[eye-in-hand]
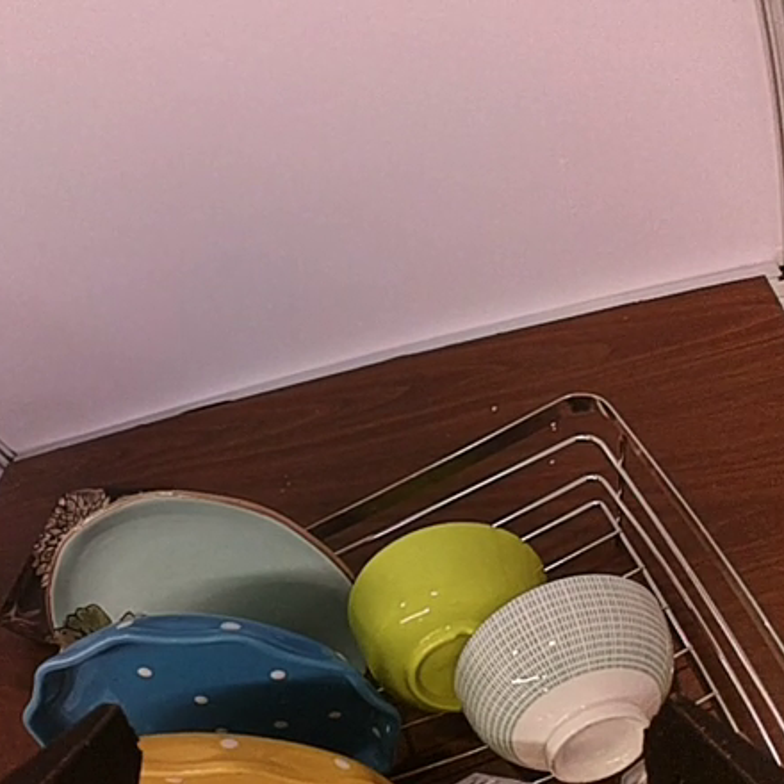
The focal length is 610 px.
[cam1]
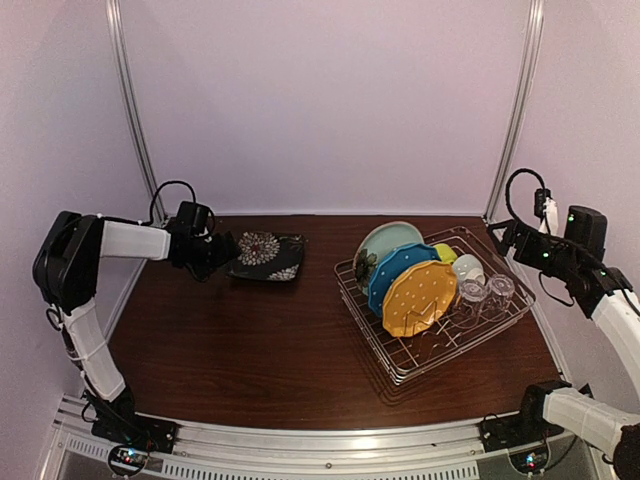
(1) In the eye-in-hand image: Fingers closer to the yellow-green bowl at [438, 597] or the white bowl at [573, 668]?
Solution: white bowl
